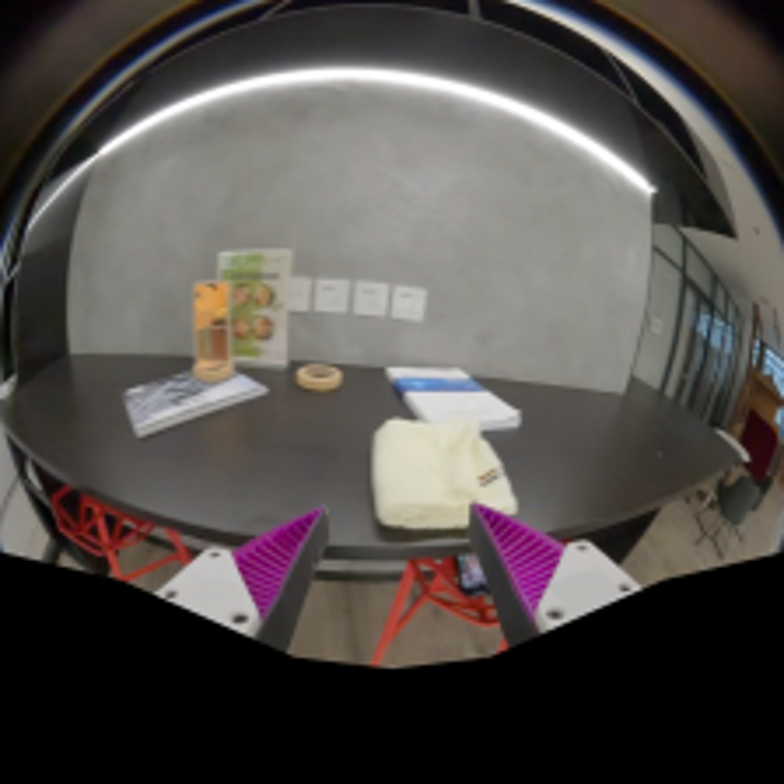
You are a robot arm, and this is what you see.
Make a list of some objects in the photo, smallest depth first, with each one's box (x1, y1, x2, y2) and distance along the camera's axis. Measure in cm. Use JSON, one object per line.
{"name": "cream folded towel", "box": [371, 420, 518, 528], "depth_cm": 37.4}
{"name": "gray magazine", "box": [126, 371, 270, 438], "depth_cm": 52.1}
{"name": "tape roll", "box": [192, 360, 234, 382], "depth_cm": 59.8}
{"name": "blue and white book", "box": [385, 368, 522, 430], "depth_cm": 66.5}
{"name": "tape roll", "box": [298, 364, 343, 392], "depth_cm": 71.0}

